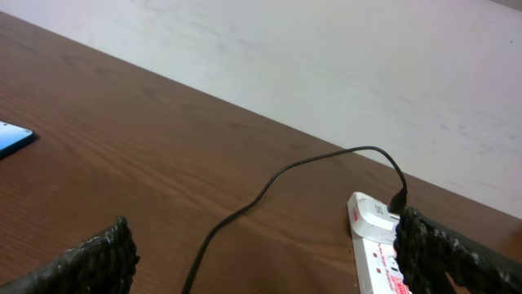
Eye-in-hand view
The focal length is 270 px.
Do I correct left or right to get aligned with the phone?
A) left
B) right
A) left

